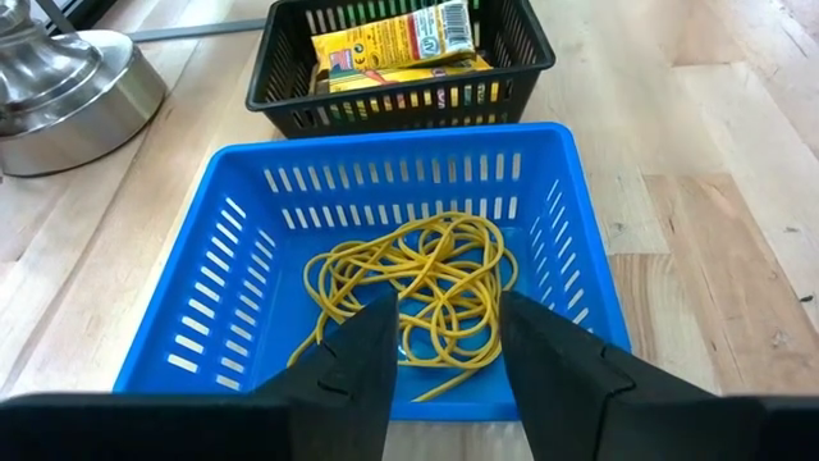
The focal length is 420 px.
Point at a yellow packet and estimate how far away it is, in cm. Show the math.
Location: (416, 39)
Edges: (318, 56), (470, 27)
Apparent span = √((470 − 318)² + (56 − 27)²) = 155 px
Actual span ≈ 8.9 cm
Distance = focal length × actual span / apparent span = 420 × 8.9 / 155 = 24.1 cm
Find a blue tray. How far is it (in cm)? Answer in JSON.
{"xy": [294, 196], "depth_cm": 19.8}
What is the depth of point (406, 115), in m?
0.221
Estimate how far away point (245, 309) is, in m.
0.182
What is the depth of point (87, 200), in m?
0.260
